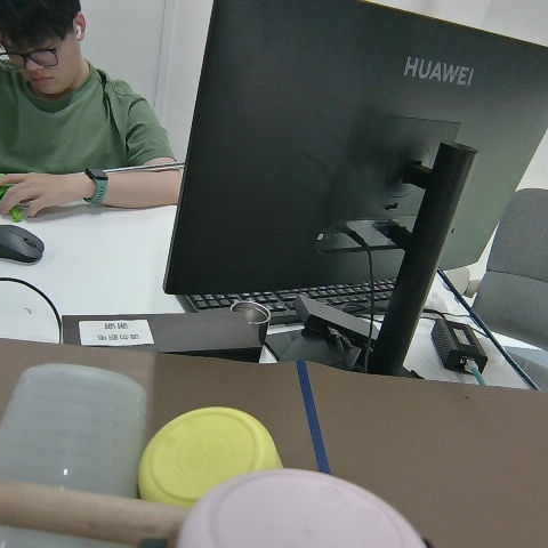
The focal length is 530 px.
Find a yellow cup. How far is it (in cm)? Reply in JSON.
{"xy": [208, 453], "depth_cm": 21.4}
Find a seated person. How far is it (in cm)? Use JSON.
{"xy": [43, 114], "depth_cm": 118.2}
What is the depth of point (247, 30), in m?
0.446
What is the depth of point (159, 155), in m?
1.230
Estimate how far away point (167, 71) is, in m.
2.174
